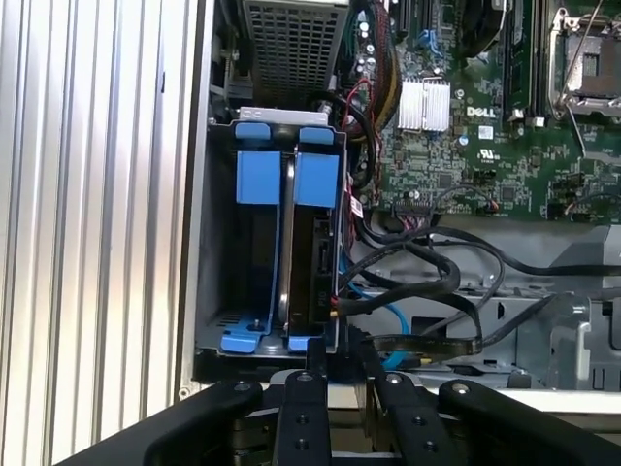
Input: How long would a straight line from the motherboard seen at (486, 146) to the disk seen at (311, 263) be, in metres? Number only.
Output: 0.233
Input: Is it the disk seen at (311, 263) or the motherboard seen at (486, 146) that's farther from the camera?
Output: motherboard
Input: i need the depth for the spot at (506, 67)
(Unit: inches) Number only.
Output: 13.3
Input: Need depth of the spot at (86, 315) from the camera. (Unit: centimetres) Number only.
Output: 32.5
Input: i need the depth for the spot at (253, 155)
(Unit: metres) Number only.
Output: 0.188
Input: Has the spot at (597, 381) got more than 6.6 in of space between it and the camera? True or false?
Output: True
